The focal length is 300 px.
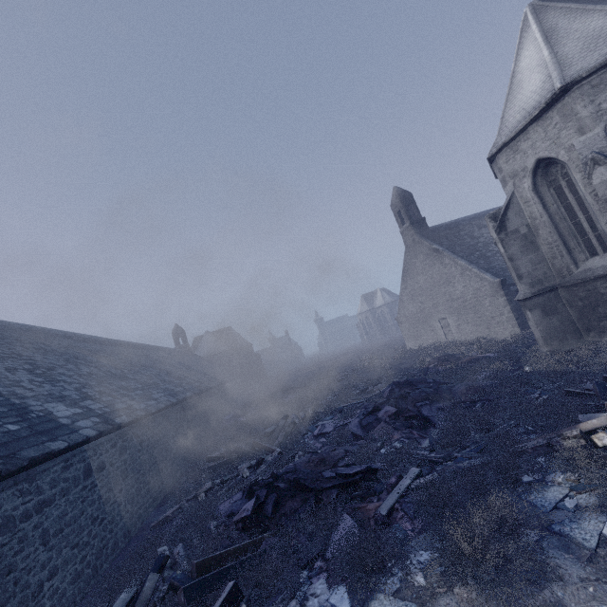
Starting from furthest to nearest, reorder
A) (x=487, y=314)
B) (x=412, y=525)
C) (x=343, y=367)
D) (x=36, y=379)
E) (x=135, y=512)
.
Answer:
1. (x=343, y=367)
2. (x=487, y=314)
3. (x=36, y=379)
4. (x=135, y=512)
5. (x=412, y=525)

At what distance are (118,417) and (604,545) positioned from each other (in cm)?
1063

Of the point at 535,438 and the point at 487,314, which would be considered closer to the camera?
the point at 535,438

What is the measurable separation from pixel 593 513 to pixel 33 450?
8886 millimetres

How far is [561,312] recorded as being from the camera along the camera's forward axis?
1022 cm

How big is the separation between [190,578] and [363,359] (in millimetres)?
29729

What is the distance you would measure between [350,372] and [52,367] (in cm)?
1856

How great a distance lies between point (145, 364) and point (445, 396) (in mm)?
18477

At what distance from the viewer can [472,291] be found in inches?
736

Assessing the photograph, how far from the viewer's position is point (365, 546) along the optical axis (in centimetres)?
425

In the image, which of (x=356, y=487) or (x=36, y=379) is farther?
(x=36, y=379)

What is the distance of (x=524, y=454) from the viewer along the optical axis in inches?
204

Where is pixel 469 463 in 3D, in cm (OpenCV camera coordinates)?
(297, 287, 545)

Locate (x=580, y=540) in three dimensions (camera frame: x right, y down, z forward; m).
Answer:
(3.13, 2.67, 3.43)

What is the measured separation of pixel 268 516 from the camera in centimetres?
559

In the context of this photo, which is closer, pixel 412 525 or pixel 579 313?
pixel 412 525

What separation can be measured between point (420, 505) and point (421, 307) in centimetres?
2226

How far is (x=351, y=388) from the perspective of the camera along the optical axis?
17.4 metres

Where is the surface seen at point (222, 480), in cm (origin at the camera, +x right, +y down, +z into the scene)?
(-221, 481, 826)

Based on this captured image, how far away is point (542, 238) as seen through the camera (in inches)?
407

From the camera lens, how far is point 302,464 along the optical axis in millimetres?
7574

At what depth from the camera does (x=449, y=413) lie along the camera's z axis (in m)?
7.81

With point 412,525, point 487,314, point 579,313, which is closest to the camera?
point 412,525
